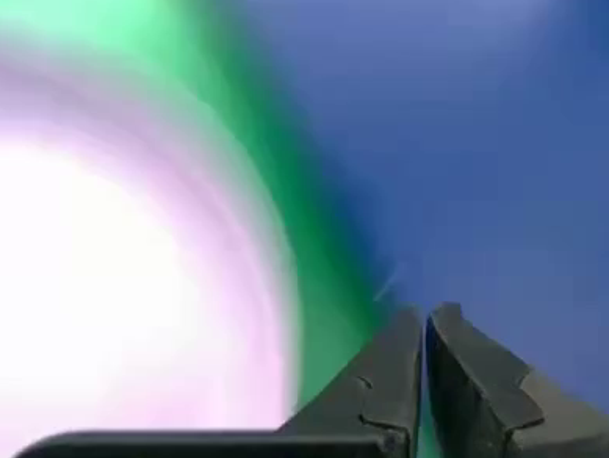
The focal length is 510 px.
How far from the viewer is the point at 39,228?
0.197 meters

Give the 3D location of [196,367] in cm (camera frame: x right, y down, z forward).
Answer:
(-3.7, 4.9, 18.5)

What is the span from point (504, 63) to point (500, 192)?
0.276 ft

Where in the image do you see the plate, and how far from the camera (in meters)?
[30, 265], 0.191 meters

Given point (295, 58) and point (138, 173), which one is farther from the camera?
point (295, 58)

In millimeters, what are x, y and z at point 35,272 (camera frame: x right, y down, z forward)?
(-93, 15, 191)

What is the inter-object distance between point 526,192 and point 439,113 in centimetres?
5.9

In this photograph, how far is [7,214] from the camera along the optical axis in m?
0.198

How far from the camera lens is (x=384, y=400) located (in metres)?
0.064

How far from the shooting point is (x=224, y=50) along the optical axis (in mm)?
246

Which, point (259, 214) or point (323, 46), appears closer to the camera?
point (259, 214)

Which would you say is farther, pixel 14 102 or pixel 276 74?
pixel 276 74

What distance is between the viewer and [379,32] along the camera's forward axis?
0.265m

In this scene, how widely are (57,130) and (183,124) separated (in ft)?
0.154

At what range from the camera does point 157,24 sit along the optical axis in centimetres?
24.4

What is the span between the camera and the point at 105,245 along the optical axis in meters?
0.198

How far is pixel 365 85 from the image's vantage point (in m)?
0.250

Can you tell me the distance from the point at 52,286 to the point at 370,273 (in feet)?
0.381
